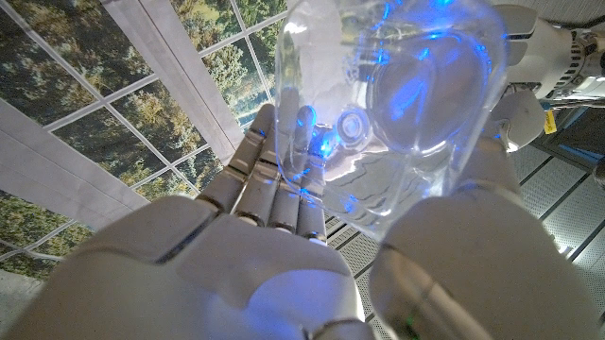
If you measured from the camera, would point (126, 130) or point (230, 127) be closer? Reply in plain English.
I'd say point (126, 130).
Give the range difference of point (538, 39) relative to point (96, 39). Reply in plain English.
Approximately -0.19 metres.
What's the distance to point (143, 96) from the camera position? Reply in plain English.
0.47 metres.
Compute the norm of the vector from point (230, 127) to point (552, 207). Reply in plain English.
2.04 metres
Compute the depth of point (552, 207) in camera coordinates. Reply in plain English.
Looks like 1.40 metres.
